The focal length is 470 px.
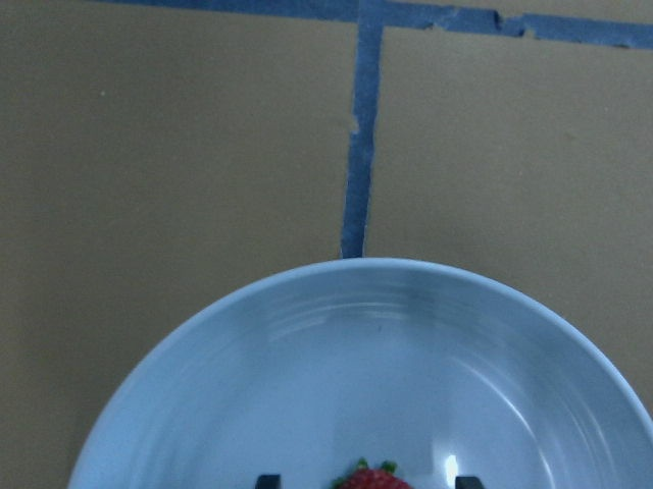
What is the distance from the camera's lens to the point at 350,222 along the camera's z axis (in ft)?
0.569

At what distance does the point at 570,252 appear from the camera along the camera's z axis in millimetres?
175

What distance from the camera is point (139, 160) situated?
0.172 m

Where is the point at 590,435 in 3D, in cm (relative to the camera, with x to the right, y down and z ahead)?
(8.9, 6.6, 16.0)

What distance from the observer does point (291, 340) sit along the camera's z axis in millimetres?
163

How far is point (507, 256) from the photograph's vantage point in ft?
0.572

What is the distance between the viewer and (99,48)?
17.3 cm

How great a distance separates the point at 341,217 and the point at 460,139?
0.053 metres

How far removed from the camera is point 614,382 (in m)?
0.150

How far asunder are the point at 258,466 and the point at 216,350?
0.046 meters

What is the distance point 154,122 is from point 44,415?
0.113 meters

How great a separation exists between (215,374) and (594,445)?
0.131 metres

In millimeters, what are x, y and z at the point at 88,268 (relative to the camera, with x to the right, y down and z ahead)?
(-87, 9, 171)

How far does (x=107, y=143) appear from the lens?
0.564 ft

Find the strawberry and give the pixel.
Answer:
[367,478]
